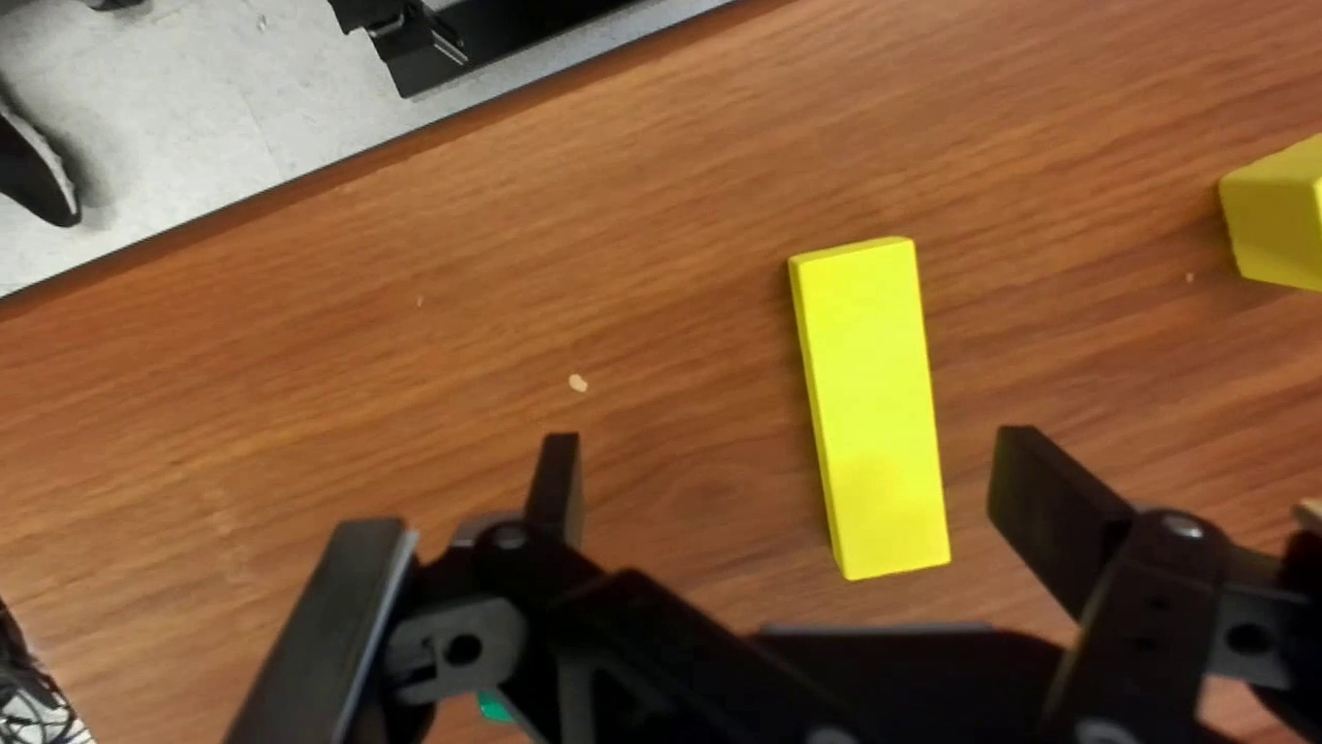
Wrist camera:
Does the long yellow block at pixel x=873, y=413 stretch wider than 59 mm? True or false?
false
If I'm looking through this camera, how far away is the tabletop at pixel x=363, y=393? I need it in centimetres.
Around 21.7 cm.
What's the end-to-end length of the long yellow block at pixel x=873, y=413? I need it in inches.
around 3.6 in
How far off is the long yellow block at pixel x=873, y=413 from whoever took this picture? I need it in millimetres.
Close to 202 mm.
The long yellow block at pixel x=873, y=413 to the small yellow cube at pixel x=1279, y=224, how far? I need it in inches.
Just about 4.1 in.
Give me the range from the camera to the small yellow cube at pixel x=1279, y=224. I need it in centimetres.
It's about 18.2 cm away.
